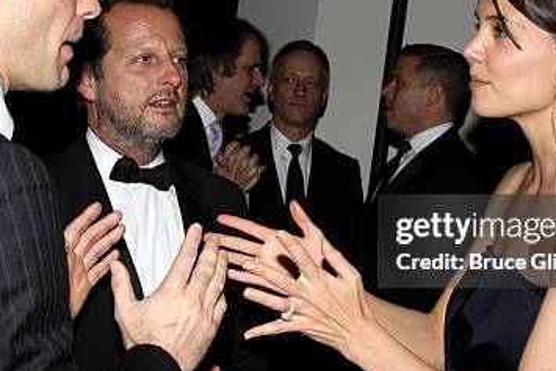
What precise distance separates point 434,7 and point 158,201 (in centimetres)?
245

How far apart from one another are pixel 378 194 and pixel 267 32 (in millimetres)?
1222

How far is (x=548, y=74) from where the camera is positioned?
187 cm

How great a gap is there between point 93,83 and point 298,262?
110 cm

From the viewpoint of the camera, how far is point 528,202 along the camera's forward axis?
2079 mm

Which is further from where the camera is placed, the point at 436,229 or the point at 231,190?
the point at 436,229

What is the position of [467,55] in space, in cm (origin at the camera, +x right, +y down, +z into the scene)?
(46, -31, 194)

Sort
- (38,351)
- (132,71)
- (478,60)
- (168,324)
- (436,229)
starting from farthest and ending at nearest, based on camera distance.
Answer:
1. (436,229)
2. (132,71)
3. (478,60)
4. (168,324)
5. (38,351)

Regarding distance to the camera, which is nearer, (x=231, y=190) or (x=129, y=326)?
(x=129, y=326)

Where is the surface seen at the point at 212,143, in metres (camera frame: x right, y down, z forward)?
(-0.36, -0.23, 4.41)

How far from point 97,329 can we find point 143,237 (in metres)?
0.34

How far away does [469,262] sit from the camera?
2136mm

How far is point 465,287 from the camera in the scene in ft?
6.76

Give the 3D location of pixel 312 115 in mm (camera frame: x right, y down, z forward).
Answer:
(182, -371, 4260)

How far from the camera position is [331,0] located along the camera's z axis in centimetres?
425

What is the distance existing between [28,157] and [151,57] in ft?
4.08

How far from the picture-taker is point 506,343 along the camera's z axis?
1.89 metres

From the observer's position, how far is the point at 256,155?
383cm

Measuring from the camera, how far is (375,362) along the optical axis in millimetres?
1615

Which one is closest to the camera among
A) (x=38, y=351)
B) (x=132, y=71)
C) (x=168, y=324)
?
(x=38, y=351)

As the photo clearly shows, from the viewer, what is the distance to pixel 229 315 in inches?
94.3

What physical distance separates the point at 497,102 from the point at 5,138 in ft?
3.81
